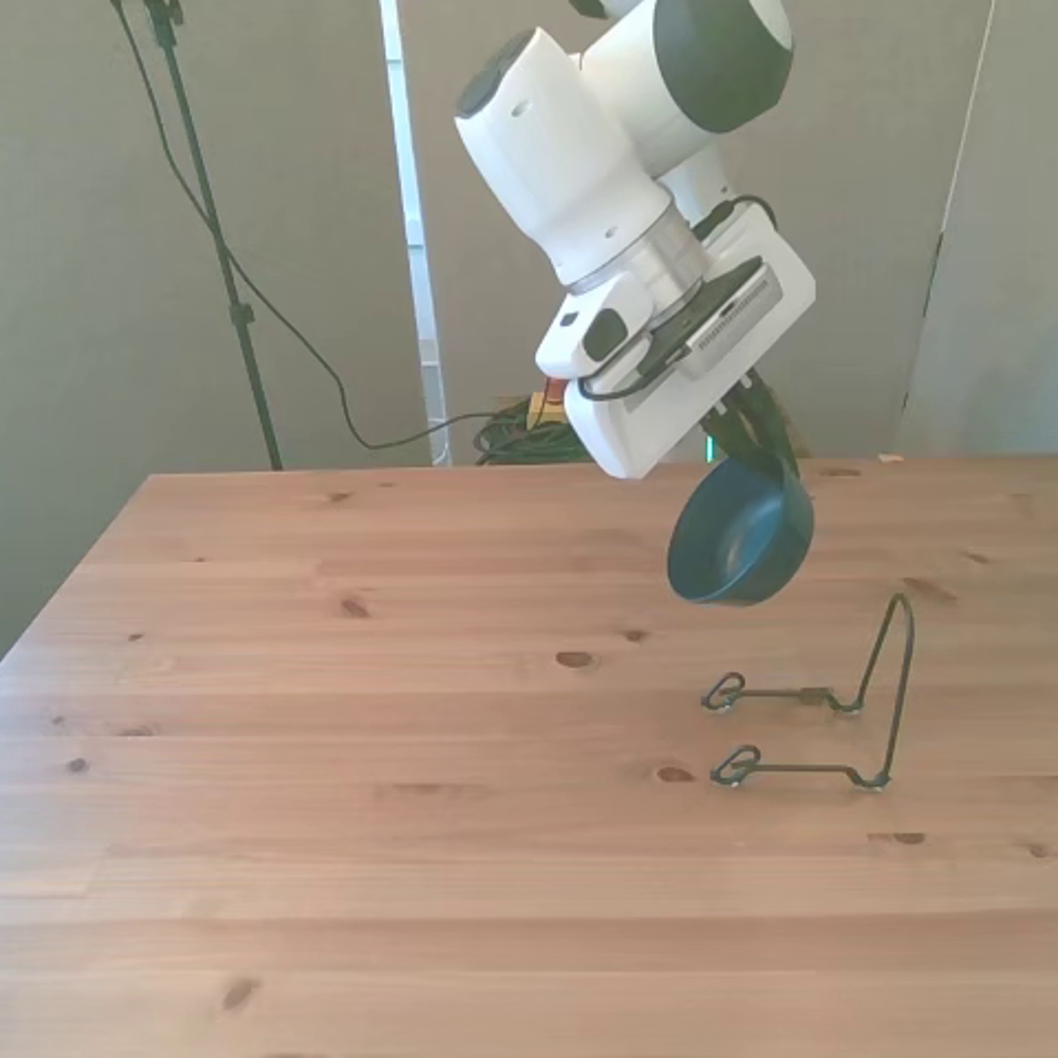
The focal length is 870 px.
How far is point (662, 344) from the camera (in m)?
0.57
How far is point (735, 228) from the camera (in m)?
0.59
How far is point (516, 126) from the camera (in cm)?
50.0
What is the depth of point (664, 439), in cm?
57.9
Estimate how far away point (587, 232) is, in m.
0.53
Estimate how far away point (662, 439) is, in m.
0.58
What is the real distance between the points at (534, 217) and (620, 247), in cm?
5.6
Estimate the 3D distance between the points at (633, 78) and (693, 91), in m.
0.04
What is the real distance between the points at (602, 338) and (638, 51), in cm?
17.4
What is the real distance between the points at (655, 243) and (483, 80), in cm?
13.8
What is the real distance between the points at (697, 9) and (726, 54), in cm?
2.9
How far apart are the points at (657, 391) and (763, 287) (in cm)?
10.6
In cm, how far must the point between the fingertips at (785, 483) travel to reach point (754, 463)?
3.7
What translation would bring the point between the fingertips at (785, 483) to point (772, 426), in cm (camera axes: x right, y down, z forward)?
-1.6, -3.9, -2.4
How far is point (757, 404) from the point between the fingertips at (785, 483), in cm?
6.9
